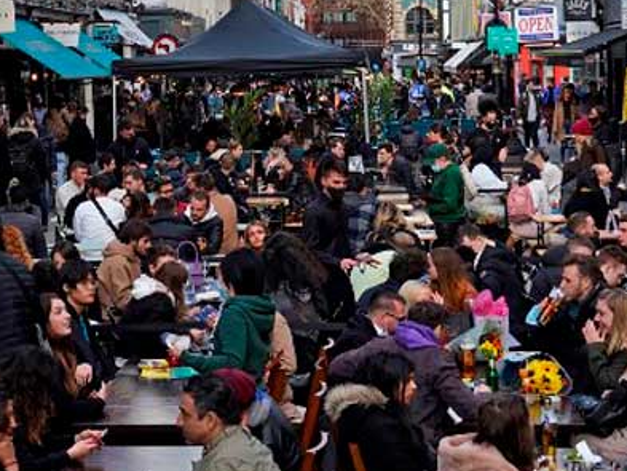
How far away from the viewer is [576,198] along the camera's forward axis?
58.1 ft

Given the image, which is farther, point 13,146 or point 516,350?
point 13,146

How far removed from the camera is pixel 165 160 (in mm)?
27563

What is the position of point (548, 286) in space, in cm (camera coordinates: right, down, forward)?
(169, 37, 1276)

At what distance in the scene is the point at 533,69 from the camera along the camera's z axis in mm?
64741

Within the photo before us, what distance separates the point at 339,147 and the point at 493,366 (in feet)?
53.1

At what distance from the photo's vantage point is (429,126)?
3808cm

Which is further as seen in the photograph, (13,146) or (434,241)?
(13,146)

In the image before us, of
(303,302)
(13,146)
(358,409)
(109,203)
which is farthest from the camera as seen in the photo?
(13,146)

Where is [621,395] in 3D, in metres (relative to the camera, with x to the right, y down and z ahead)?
(1.64, 0.85, 9.47)

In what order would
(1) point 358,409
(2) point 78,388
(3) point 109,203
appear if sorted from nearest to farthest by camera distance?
(1) point 358,409 < (2) point 78,388 < (3) point 109,203

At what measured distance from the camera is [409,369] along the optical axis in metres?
9.11

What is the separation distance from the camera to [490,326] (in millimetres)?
11639

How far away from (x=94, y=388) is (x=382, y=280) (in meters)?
3.95

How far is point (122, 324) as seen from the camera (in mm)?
12055

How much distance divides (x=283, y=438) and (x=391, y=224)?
6.84m

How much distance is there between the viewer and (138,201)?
1744 centimetres

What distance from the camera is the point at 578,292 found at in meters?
11.3

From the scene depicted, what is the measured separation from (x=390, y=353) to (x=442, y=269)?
7.49 feet

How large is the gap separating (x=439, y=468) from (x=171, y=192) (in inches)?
494

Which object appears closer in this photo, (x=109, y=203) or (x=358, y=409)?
(x=358, y=409)

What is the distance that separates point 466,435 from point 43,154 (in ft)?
58.7

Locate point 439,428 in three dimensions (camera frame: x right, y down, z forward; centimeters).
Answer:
(65, 100, 920)
